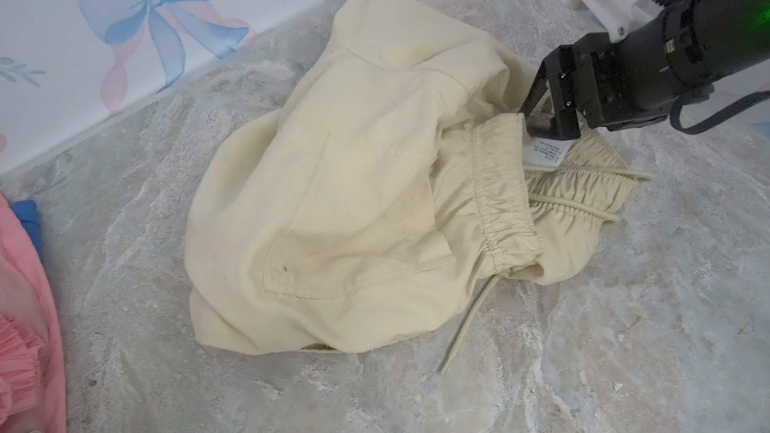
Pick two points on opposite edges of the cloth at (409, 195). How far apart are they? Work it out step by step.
Real span ≈ 34.2 cm
Edges: (278, 351), (523, 61)
Span in pixels = sqrt((523 - 278)^2 + (351 - 61)^2) = 380 px
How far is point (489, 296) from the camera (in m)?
0.36
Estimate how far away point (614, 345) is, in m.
0.35
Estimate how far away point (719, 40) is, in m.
0.23
